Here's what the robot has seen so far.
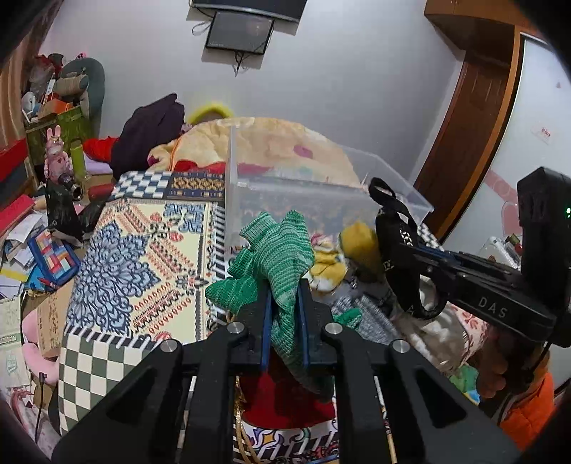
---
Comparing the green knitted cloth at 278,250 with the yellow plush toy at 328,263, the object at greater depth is the yellow plush toy.
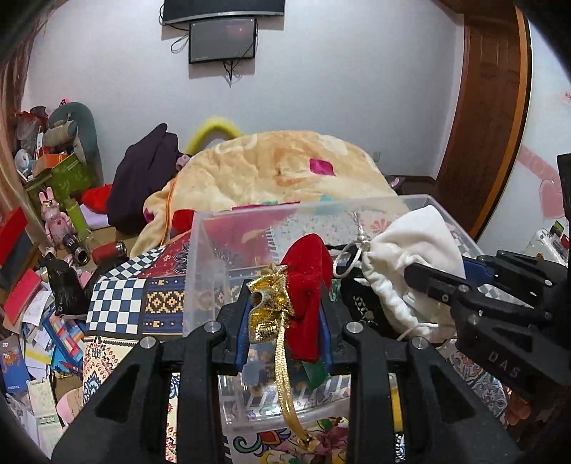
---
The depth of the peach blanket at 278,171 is 657 millimetres.
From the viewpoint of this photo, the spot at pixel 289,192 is 566 millimetres away.
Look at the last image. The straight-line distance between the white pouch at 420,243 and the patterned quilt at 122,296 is 292 millimetres.
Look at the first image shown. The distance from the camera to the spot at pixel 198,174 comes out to 305 millimetres.
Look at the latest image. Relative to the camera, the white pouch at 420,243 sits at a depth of 136 millimetres.
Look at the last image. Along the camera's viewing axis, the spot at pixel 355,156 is 764 millimetres out.
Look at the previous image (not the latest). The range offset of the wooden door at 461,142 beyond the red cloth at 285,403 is 1420 millimetres.
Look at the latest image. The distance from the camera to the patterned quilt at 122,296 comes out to 187 millimetres.
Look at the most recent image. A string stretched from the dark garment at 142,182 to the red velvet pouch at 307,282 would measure 696 millimetres.
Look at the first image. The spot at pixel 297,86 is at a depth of 1361 millimetres.
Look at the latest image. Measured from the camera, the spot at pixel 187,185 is 592 millimetres away.
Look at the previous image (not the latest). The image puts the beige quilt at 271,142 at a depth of 303 millimetres.
